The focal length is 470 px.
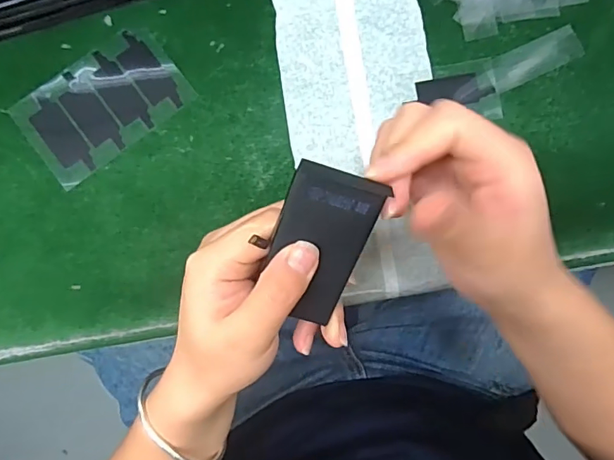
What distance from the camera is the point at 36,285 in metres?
0.276

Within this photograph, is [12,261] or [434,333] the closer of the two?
[12,261]

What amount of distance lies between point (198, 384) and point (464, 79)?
234mm

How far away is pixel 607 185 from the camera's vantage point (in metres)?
0.291

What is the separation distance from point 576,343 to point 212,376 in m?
0.188

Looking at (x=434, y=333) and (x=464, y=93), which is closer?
(x=464, y=93)

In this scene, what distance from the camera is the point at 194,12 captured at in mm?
289

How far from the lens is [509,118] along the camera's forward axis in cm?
29.0

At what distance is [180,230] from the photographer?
27.8 cm

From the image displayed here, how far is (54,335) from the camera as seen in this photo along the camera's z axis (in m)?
0.274

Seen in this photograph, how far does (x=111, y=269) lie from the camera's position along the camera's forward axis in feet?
0.908

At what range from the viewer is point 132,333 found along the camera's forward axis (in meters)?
0.277

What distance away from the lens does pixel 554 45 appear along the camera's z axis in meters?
0.292

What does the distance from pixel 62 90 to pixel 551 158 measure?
0.978 feet

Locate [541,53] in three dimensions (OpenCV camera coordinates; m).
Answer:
(0.144, -0.109, 0.292)

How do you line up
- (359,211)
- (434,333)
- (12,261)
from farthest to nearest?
(434,333) > (12,261) > (359,211)

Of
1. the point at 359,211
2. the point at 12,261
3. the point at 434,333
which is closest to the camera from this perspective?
the point at 359,211

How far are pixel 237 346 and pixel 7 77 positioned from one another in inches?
8.66

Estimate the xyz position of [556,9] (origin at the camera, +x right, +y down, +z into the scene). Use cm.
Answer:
(15.4, -13.7, 29.4)

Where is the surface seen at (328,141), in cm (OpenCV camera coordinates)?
(1.3, -5.3, 28.7)

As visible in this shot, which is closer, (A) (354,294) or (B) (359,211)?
(B) (359,211)

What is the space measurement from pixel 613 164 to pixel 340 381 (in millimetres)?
295

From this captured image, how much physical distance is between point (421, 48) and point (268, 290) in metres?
0.186
